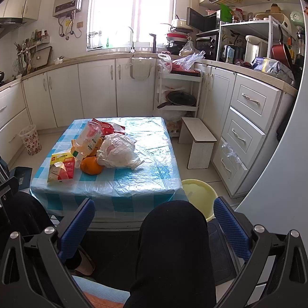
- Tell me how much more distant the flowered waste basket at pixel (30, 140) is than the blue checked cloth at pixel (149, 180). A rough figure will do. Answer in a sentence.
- With the blue checked cloth at pixel (149, 180) set to zero depth, the flowered waste basket at pixel (30, 140) sits at 59 centimetres.
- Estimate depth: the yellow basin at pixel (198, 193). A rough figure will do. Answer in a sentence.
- From the lens, the yellow basin at pixel (198, 193) is about 65 centimetres away.
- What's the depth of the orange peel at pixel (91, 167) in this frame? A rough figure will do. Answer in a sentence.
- From the viewpoint of this photo, the orange peel at pixel (91, 167) is 41 centimetres away.
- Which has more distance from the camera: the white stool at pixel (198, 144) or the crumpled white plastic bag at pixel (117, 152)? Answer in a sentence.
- Of the two, the crumpled white plastic bag at pixel (117, 152) and the white stool at pixel (198, 144), the farther is the white stool.
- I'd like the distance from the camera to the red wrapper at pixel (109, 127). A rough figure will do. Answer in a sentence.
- Relative to the camera, the red wrapper at pixel (109, 127) sits at a depth of 50 centimetres.
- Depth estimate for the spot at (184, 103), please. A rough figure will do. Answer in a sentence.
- From where the picture was taken, the spot at (184, 103) is about 119 centimetres away.
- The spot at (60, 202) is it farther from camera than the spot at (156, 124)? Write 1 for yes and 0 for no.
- 0
